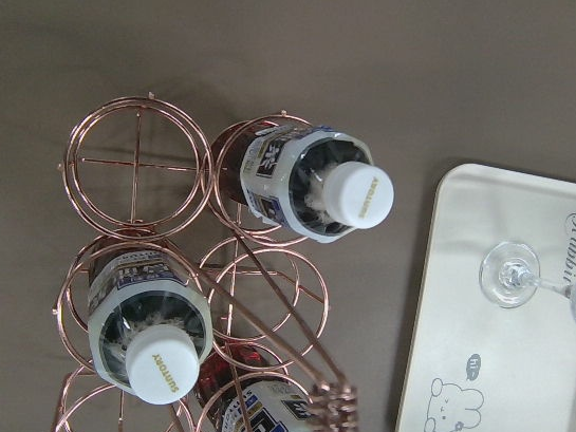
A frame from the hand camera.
The bottles at (356, 192) lies at roughly 25.0 cm from the camera.
In this image, the spot at (527, 384) is behind the spot at (316, 6) by roughly 7.5 cm.
The distance between the lens and the spot at (280, 351) is 45.4 cm.
The z-distance from the camera to the spot at (201, 87) is 42.8 cm.
Between the spot at (542, 252) and the spot at (193, 314), the lens is nearest to the spot at (193, 314).
The distance separating the spot at (201, 87) and the bottles at (356, 192) is roughly 23.2 cm.
The direct distance between the spot at (280, 351) and the spot at (542, 252) works out to 29.3 cm.
Measured from the camera, the spot at (271, 378) is 36.2 cm away.
